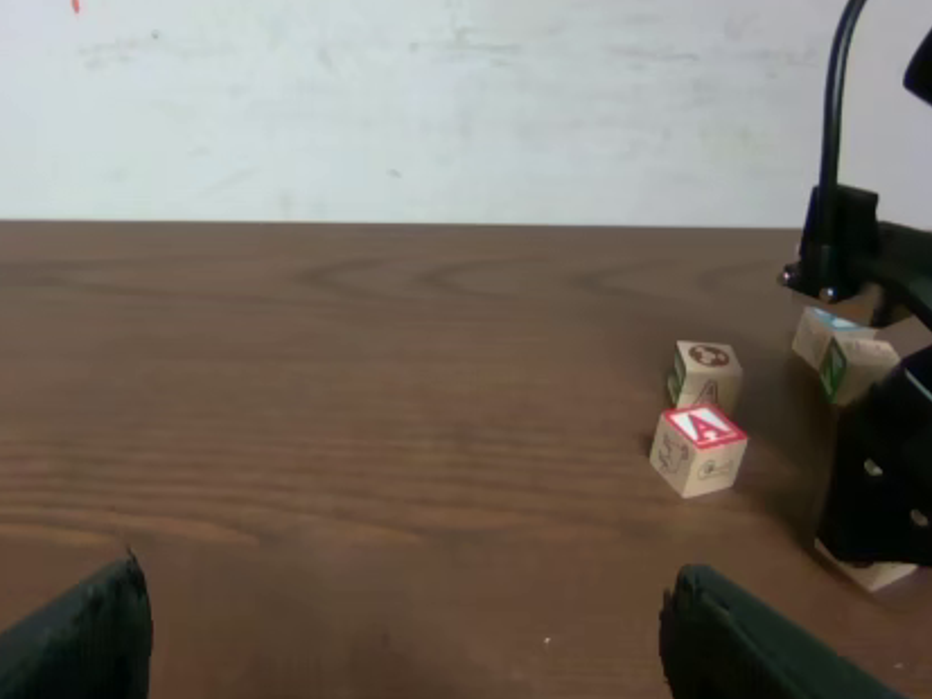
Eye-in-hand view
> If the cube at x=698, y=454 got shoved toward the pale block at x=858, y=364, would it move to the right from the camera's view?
yes
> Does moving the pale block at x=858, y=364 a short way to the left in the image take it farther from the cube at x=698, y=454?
no
